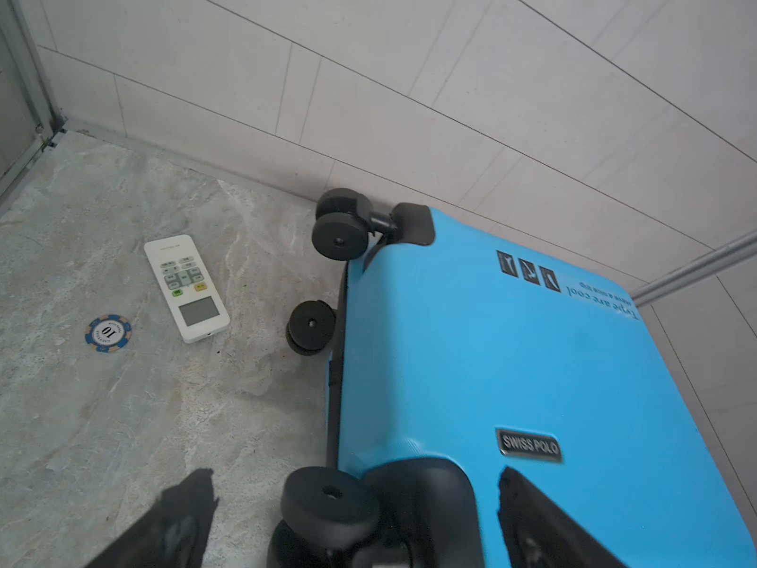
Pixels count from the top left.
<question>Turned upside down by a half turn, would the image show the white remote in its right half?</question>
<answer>Yes.</answer>
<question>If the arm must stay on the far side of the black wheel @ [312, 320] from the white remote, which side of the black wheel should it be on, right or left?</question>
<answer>Right.</answer>
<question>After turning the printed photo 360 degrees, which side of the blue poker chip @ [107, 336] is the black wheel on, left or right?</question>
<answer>Right.</answer>
